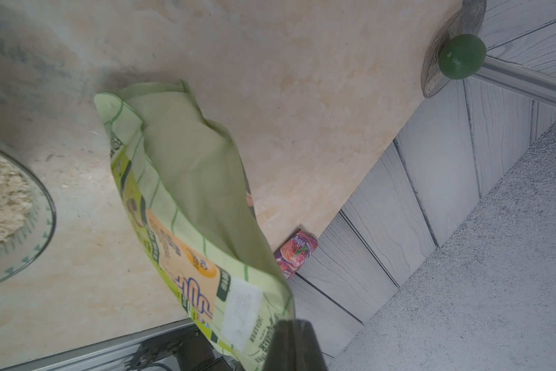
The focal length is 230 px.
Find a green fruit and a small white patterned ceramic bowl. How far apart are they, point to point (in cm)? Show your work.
Green fruit: at (463, 51), depth ~ 39.1 cm
Small white patterned ceramic bowl: at (31, 239), depth ~ 15.6 cm
Gap in the image plane ~ 53.7 cm
Depth gap = 39.1 - 15.6 = 23.5 cm
Straight-line distance = sqrt(gap in the image plane**2 + depth gap**2) = sqrt(53.7**2 + 23.5**2) = 58.6 cm
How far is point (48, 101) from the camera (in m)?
0.159
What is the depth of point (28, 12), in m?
0.133
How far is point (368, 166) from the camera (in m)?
0.556
